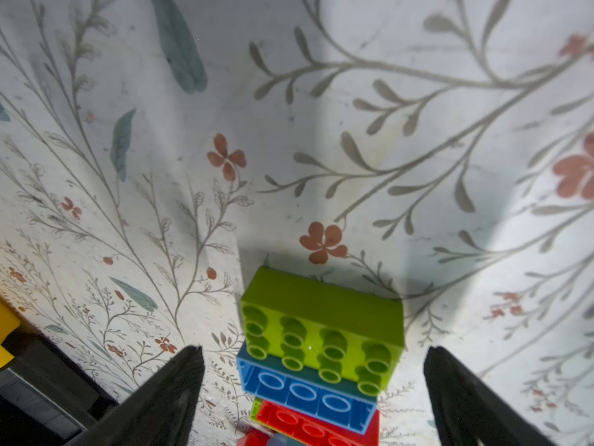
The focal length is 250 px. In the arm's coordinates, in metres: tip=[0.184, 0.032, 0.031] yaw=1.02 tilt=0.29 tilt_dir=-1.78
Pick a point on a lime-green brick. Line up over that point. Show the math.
Lime-green brick: at (331, 329)
Going straight down, the gripper lands at: (321, 349)
Error right in the image: about 0.003 m
Error up in the image: about 0.010 m
Image right, in the arm's axes = (cos(yaw), sin(yaw)) = (cos(1.02), sin(1.02)) = (0.523, 0.852)
Image up, in the arm's axes = (-sin(yaw), cos(yaw)) = (-0.852, 0.523)
Move = error right * image right + error up * image up = 0.003 * (0.523, 0.852) + 0.010 * (-0.852, 0.523) = (-0.007, 0.008) m
Goal = tip + move = (0.184, 0.032) + (-0.007, 0.008) = (0.177, 0.040) m
Distance to move = sqrt((-0.007)^2 + 0.008^2) = 0.011 m
Lined up before moving (within 0.02 m)? 0.011 < 0.02, so yes
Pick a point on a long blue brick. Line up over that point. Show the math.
Long blue brick: at (336, 403)
Going straight down, the gripper lands at: (321, 349)
Error right in the image: about 0.007 m
Error up in the image: about -0.040 m
Image right, in the arm's axes = (cos(yaw), sin(yaw)) = (cos(1.02), sin(1.02)) = (0.523, 0.852)
Image up, in the arm's axes = (-sin(yaw), cos(yaw)) = (-0.852, 0.523)
Move = error right * image right + error up * image up = 0.007 * (0.523, 0.852) + (-0.040) * (-0.852, 0.523) = (0.038, -0.015) m
Goal = tip + move = (0.184, 0.032) + (0.038, -0.015) = (0.222, 0.017) m
Distance to move = sqrt(0.038^2 + (-0.015)^2) = 0.041 m
Lined up before moving (within 0.02 m)? 0.041 >= 0.02, so no
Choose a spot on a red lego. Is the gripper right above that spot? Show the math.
Red lego: at (311, 431)
Going straight down, the gripper lands at: (321, 349)
Error right in the image: about -0.006 m
Error up in the image: about -0.079 m
Image right, in the arm's axes = (cos(yaw), sin(yaw)) = (cos(1.02), sin(1.02)) = (0.523, 0.852)
Image up, in the arm's axes = (-sin(yaw), cos(yaw)) = (-0.852, 0.523)
Move = error right * image right + error up * image up = -0.006 * (0.523, 0.852) + (-0.079) * (-0.852, 0.523) = (0.064, -0.046) m
Goal = tip + move = (0.184, 0.032) + (0.064, -0.046) = (0.248, -0.014) m
Distance to move = sqrt(0.064^2 + (-0.046)^2) = 0.079 m
Lined up (within 0.02 m)? 0.079 >= 0.02, so no
